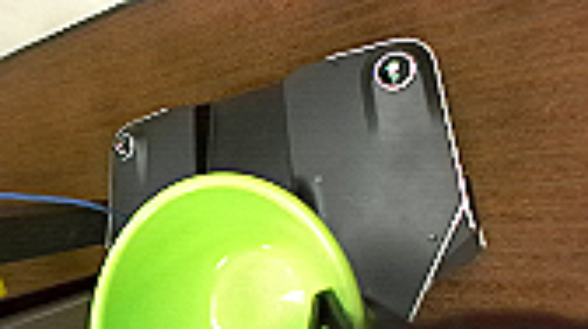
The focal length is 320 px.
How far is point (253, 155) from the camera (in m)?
0.571
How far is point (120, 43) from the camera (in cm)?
102.2
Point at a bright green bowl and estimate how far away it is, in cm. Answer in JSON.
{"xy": [225, 257], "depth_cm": 17.7}
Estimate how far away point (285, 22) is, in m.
0.799
